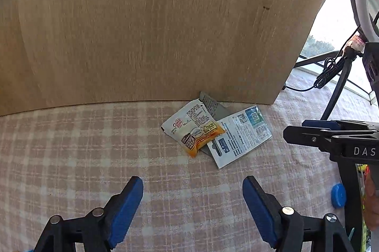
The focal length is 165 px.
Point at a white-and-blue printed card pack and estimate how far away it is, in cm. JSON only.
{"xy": [240, 136], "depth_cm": 20.7}
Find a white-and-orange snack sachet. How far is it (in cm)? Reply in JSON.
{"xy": [193, 131], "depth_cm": 19.0}
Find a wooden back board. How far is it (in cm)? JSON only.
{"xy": [148, 28], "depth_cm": 13.8}
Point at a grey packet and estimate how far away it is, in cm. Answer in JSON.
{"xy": [213, 106], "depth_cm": 21.0}
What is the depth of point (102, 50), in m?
0.145
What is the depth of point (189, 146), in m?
0.192
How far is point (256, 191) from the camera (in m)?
0.087
